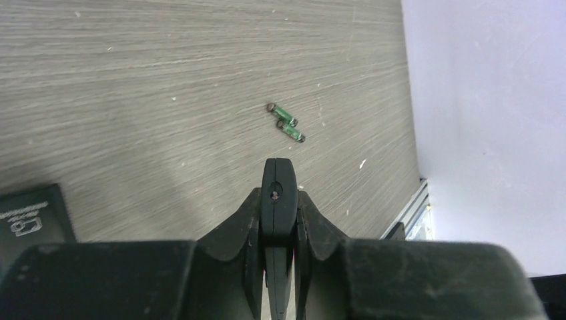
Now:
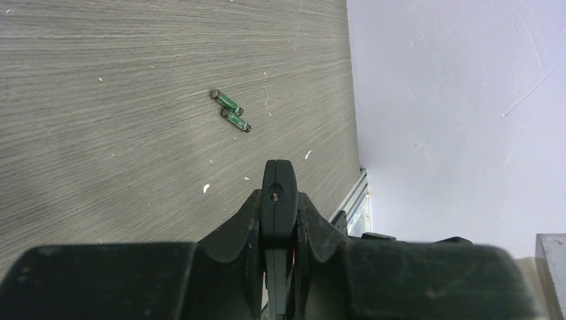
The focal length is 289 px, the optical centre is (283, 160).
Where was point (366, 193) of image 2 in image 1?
[427, 204]
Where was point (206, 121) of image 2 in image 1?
[263, 132]
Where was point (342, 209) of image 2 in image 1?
[400, 221]
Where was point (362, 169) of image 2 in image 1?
[422, 178]
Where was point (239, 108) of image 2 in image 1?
[294, 119]
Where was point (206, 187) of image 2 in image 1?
hidden
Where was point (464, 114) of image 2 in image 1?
[545, 117]
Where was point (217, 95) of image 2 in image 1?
[273, 108]
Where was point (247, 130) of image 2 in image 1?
[301, 140]
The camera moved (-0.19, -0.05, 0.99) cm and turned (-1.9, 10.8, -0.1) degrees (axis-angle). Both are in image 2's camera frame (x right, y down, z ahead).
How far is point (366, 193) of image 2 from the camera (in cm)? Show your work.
Match in image 1: (427, 204)
Lens distortion: small
Without the rotation = (427, 204) rotated by (1.9, -10.8, 0.1) degrees = (364, 192)
Disparity in x = 364 − 366 = -2 px, too small to triangulate
Depth ≈ 79.5 cm
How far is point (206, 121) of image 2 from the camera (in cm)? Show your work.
Match in image 1: (263, 132)
Lens distortion: small
Without the rotation = (263, 132) rotated by (1.9, -10.8, 0.1) degrees = (207, 121)
Disparity in x = 207 − 206 = 1 px, too small to triangulate
Depth ≈ 28.5 cm
